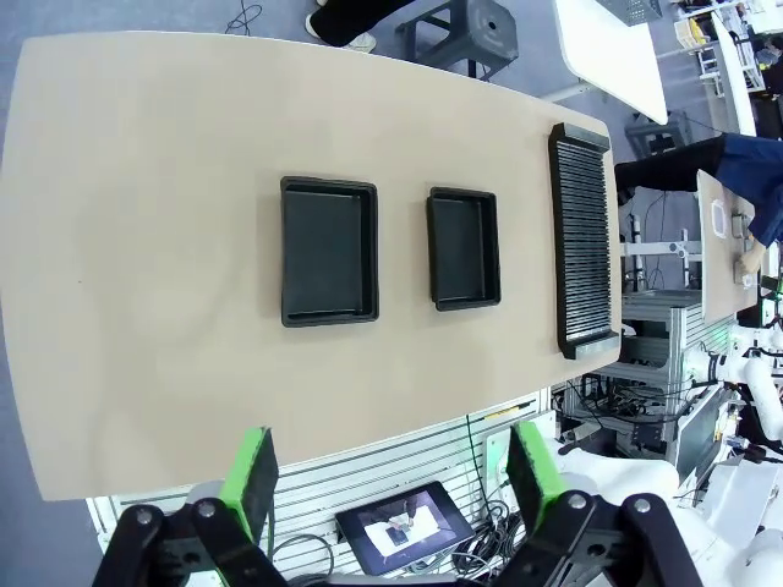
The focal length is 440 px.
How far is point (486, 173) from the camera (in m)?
0.74
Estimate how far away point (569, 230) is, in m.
0.84
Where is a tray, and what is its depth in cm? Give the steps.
Pixel: (330, 217)
Opposite edges: (330, 180), (330, 323)
Apparent size = 323 - 180 = 143 px
Real size ~ 18.8 cm
Depth = focal length * real size / apparent size = 440 * 18.8 / 143 = 57.8 cm
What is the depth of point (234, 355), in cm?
53.4
